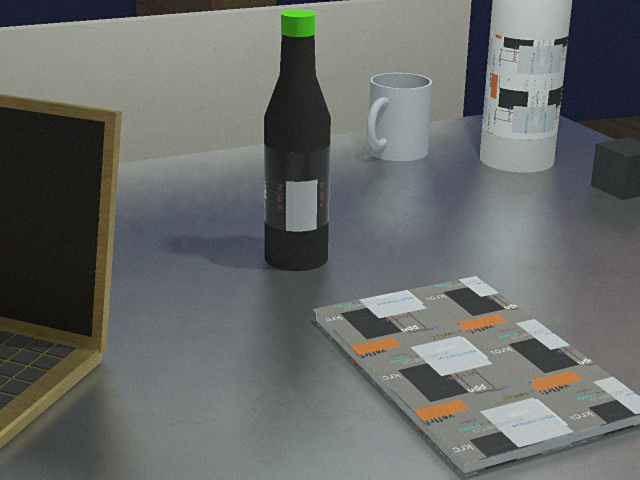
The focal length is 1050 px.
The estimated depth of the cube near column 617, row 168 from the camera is 1144 millimeters.
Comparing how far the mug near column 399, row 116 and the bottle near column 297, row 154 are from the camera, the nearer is the bottle.
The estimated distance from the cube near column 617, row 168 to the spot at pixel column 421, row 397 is 500 millimeters.
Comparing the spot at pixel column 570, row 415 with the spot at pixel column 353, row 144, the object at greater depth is the spot at pixel column 353, row 144.
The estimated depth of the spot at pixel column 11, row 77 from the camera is 1345 millimeters.
